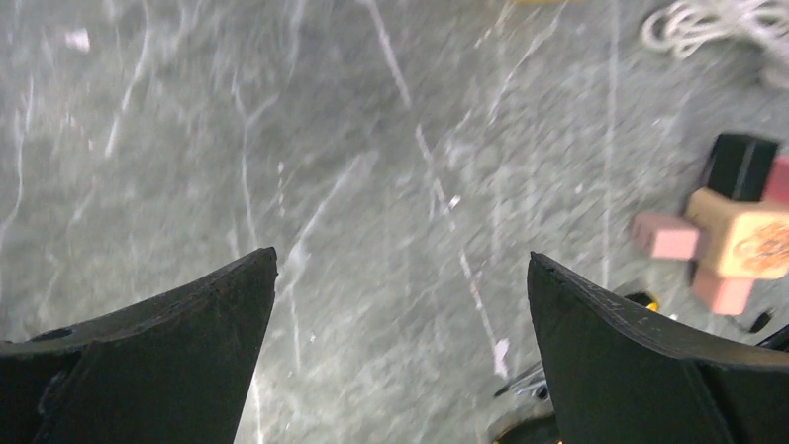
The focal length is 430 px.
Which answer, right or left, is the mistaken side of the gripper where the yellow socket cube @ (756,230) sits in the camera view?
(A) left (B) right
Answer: A
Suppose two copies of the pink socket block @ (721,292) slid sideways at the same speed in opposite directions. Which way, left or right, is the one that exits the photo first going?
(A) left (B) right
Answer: B
